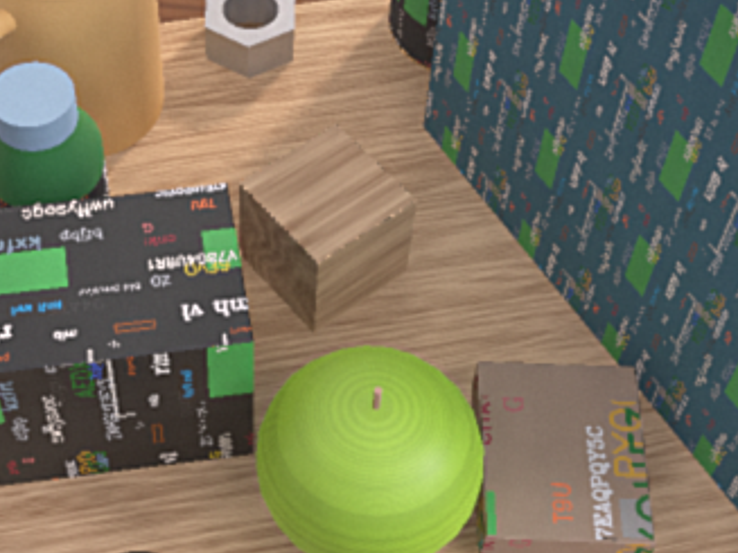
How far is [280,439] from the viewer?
0.49 m

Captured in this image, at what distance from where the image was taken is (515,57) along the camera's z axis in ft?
1.81

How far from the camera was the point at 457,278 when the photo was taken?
1.971ft

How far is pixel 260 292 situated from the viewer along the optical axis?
591 millimetres

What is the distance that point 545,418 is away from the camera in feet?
1.78

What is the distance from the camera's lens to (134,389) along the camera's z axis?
1.630 ft

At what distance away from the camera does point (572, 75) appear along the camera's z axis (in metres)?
0.52
